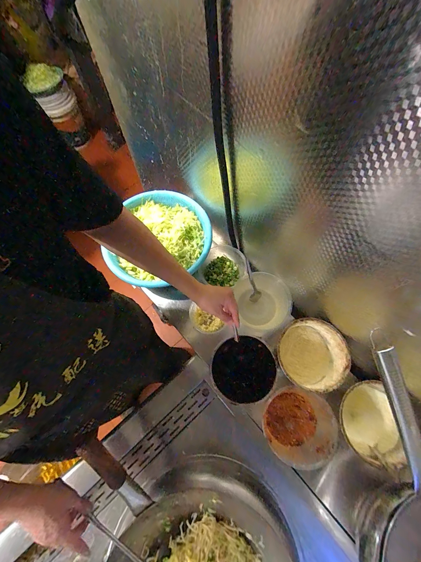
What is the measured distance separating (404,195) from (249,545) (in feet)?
2.480

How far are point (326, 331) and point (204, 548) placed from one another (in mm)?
586

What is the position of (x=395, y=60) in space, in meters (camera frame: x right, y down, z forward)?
(0.184, -0.219, 0.232)

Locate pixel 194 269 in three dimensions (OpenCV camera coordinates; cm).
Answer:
(-4.9, -3.6, 71.0)

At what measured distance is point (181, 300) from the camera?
74.3 cm

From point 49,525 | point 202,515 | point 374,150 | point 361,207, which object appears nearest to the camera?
point 374,150

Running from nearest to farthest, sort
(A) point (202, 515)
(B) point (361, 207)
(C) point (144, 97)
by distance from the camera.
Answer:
(B) point (361, 207)
(A) point (202, 515)
(C) point (144, 97)

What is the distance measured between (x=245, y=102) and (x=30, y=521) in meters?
0.803

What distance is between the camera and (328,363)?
2.187 feet

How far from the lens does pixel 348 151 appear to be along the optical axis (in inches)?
12.18

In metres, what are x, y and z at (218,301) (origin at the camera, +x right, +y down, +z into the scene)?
(0.018, 0.046, 0.540)

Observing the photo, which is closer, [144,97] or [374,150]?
[374,150]

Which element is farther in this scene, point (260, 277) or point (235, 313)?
point (260, 277)

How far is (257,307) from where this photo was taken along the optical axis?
2.365 ft

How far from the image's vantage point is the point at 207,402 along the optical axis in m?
0.710

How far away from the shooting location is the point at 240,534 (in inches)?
21.07

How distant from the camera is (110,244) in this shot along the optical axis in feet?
1.609

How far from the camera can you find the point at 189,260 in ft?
2.338

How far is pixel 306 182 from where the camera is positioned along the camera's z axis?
393 millimetres

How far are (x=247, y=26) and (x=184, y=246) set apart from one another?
482 millimetres

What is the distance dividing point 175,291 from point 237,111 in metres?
0.510

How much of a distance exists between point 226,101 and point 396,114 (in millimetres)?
274

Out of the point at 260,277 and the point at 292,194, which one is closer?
the point at 292,194
